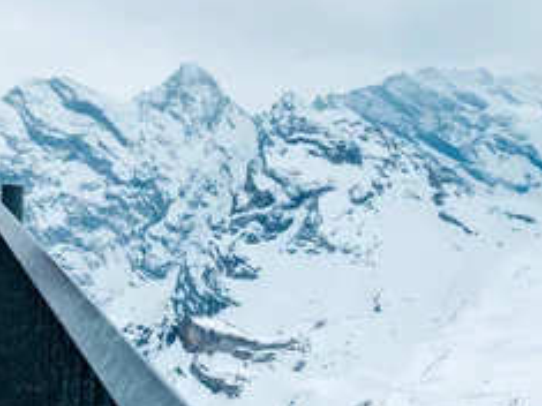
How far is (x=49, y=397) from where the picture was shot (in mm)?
2056

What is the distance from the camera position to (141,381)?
129 cm

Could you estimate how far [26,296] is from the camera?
237 cm

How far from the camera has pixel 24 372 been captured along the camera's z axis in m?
2.47

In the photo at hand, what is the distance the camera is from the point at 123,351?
1.42 meters

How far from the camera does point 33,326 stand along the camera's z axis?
2.26 meters

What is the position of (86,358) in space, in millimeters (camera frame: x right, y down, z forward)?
(-376, 314, 1494)

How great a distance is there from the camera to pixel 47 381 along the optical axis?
6.81 feet

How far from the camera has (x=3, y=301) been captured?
9.66ft

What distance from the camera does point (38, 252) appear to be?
7.62 ft
